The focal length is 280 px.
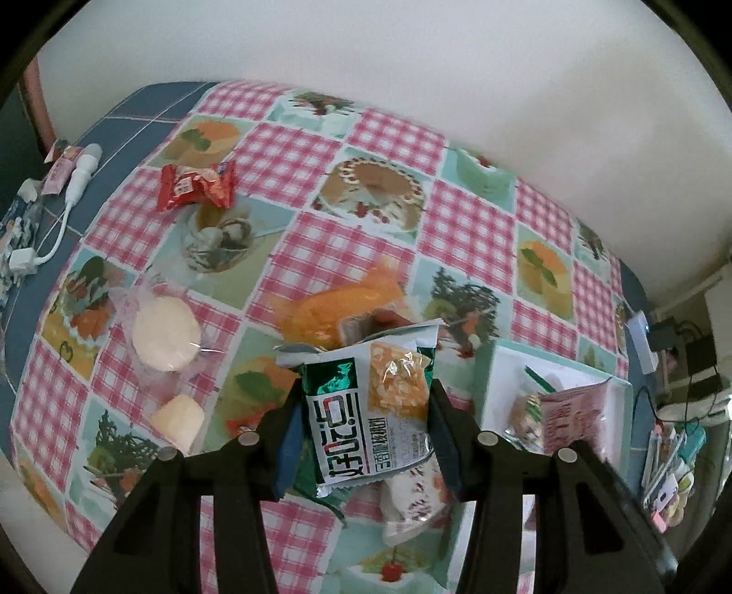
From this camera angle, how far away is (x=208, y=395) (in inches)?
7.36

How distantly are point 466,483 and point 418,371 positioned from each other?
0.049m

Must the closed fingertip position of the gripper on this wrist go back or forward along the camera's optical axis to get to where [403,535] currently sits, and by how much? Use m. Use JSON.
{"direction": "forward", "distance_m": 0.026}

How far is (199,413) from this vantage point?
0.546ft

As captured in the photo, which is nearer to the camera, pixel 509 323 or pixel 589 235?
pixel 509 323

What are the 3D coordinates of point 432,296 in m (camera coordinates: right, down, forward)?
(0.064, -0.016, 0.261)

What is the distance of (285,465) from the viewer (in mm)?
71

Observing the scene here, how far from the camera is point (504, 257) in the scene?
0.304m

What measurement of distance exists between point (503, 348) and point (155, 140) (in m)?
0.516

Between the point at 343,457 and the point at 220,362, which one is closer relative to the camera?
the point at 343,457

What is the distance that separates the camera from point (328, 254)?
0.829 ft

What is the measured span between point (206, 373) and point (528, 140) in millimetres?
501

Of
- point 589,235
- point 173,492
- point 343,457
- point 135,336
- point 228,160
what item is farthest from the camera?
point 589,235

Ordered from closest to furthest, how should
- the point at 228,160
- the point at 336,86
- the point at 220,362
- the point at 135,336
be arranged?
the point at 135,336
the point at 220,362
the point at 228,160
the point at 336,86

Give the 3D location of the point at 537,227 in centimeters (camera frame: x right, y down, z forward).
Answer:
(24.6, -12.4, 33.2)

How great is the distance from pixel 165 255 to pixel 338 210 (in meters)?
0.180

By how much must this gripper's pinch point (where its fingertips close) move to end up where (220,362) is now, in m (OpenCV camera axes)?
(-0.113, 0.003, 0.068)

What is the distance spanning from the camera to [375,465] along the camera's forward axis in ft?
0.343

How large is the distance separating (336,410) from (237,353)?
0.138 metres

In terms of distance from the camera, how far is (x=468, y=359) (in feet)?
0.808

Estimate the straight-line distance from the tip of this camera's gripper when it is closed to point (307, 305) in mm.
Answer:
82

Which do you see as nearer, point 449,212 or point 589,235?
point 449,212

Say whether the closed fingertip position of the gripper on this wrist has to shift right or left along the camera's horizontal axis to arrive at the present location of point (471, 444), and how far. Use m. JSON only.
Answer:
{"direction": "right", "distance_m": 0.032}

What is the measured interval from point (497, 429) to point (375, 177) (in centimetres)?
29.7

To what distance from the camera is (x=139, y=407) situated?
6.55 inches

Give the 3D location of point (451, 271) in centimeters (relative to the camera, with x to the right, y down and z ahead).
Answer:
(8.8, -4.3, 27.5)

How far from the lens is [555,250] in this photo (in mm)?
332
